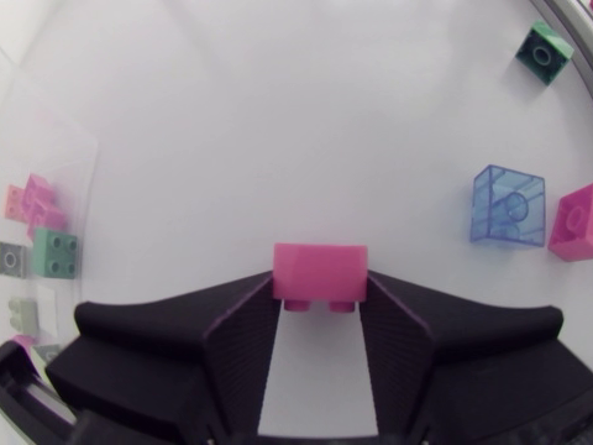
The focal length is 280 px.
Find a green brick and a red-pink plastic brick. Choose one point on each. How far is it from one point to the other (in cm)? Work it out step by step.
Green brick: at (540, 61), depth ~ 12.3 cm
Red-pink plastic brick: at (320, 271), depth ~ 8.6 cm
Gap in the image plane ~ 18.5 cm
Depth gap = 12.3 - 8.6 = 3.7 cm
Total distance = sqrt(gap in the image plane**2 + depth gap**2) = sqrt(18.5**2 + 3.7**2) = 18.9 cm
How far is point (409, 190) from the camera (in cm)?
12.6
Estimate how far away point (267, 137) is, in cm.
14.2
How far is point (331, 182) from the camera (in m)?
0.132
